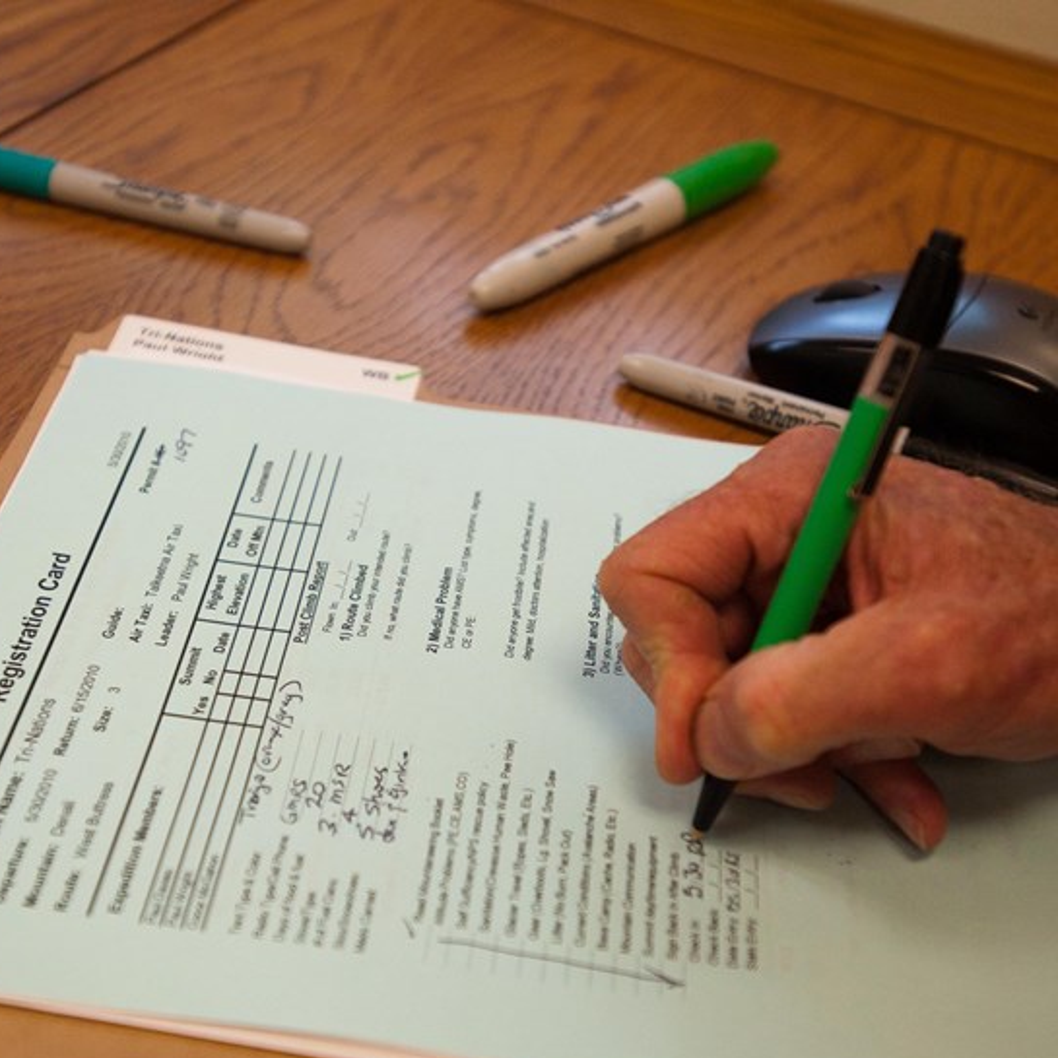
Relative to the camera, the green pen located at 855,462 sits at a depth of 42.9 cm.
Seen from the camera, the pen clip located at 892,398 lies at a depth of 41.7 cm.
The 3D distance between the green pen located at 855,462 and the pen clip located at 892,398 comes to 1.8 cm.
Between the surface at 818,948 and the surface at 367,420, the lens is nearest to the surface at 818,948.
The real-world distance between the surface at 367,420 and the surface at 164,263 is approximately 10.1 cm.
Looking through the camera, the surface at 620,754 is about 48.5 cm away.
